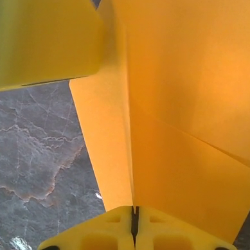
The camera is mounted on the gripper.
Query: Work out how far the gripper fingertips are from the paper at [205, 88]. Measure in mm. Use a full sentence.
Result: The paper at [205, 88] sits 55 millimetres from the gripper's fingertips.
